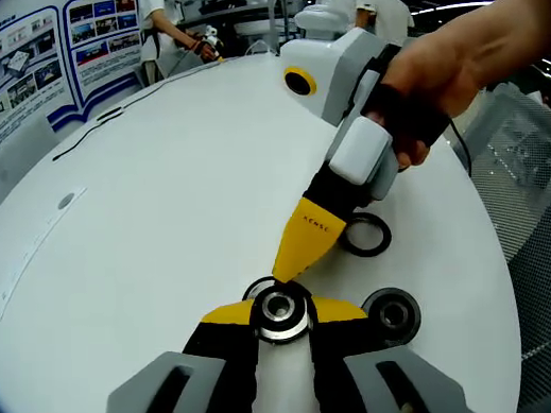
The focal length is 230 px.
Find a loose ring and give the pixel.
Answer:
(365, 234)

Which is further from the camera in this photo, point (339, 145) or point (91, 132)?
point (91, 132)

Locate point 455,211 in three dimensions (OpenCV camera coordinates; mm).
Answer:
(194, 8, 185)

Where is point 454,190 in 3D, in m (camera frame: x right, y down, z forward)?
(0.217, -0.017, 0.209)

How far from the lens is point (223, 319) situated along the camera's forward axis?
3.25 inches

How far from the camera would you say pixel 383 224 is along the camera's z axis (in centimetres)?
18.4

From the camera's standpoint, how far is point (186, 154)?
0.31m

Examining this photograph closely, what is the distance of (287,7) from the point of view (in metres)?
2.10

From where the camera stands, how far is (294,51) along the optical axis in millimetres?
126

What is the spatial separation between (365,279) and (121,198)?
11.54 inches

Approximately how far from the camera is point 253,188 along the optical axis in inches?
9.34

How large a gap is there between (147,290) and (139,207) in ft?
0.37

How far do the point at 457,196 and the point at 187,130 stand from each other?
434mm

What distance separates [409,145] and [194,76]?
1000mm

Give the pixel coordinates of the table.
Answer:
[168,202]

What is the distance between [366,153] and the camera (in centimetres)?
9.9

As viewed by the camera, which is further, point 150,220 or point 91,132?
point 91,132

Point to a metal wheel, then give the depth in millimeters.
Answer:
(283, 317), 118 millimeters

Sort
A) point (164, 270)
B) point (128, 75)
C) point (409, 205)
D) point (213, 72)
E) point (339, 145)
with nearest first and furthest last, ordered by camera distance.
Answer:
point (339, 145)
point (164, 270)
point (409, 205)
point (213, 72)
point (128, 75)

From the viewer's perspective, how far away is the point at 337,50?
0.358 ft
